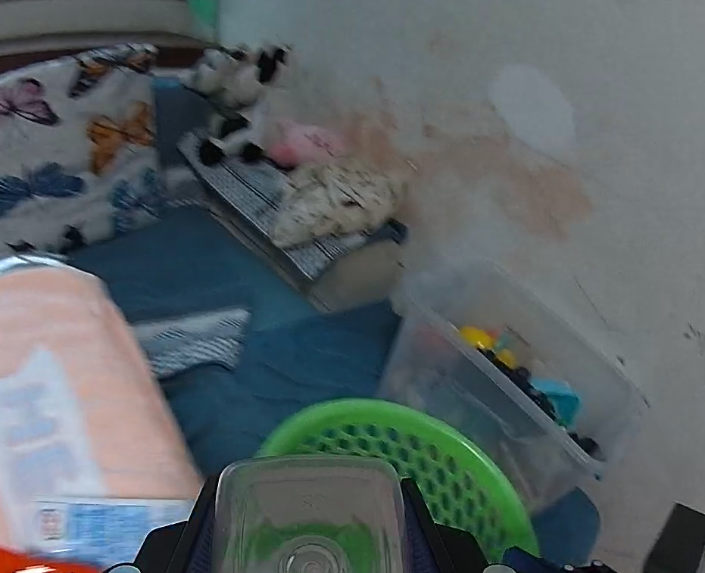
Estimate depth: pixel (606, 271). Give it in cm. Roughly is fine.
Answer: 80 cm
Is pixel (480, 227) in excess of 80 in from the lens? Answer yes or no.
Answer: No
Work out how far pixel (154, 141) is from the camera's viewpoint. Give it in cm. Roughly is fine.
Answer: 113 cm
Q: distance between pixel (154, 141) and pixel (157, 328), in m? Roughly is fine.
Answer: 0.57 m
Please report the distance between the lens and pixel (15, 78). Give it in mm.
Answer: 776 mm
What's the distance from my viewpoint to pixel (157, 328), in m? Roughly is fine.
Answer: 0.85 m
